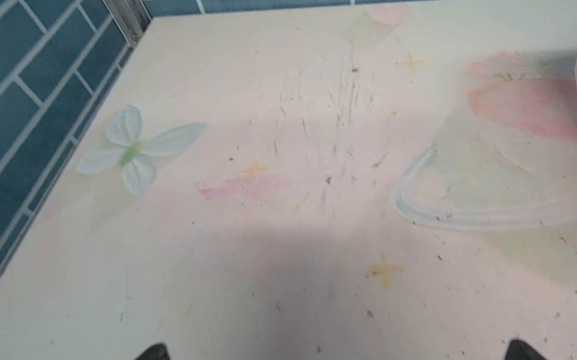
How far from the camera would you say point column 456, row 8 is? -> 373mm
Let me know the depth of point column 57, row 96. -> 413mm
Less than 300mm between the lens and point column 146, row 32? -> no
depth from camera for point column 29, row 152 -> 383mm
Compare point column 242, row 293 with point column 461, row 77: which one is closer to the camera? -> point column 242, row 293
